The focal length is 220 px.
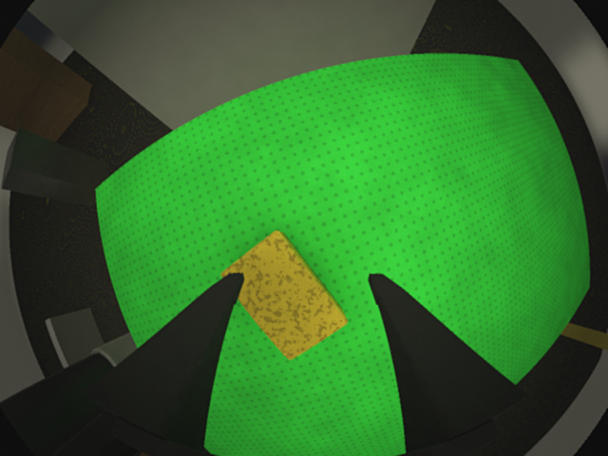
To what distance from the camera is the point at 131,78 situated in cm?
30.1

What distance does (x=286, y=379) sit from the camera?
0.191 meters

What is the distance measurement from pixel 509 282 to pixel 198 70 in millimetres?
719

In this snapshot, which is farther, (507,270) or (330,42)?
(330,42)

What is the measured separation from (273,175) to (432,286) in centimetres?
19.5

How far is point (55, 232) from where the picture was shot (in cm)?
103.1

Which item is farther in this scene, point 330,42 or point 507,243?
point 330,42

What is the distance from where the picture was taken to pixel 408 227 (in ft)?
0.644

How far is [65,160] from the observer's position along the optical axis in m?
0.632

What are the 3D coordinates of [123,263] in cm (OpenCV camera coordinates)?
(-22.2, 4.4, 20.5)

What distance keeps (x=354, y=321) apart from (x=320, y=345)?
0.041m

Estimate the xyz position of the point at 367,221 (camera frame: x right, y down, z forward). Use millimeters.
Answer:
(59, -6, 198)

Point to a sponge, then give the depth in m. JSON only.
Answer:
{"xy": [286, 295], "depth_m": 0.162}

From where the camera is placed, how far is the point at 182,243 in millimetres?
203

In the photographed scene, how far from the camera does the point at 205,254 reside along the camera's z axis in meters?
0.201

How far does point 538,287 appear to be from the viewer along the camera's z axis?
0.183 meters

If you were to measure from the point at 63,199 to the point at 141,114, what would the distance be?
74.5 centimetres

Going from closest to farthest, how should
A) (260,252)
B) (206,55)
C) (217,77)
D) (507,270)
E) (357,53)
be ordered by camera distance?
(260,252)
(507,270)
(206,55)
(217,77)
(357,53)
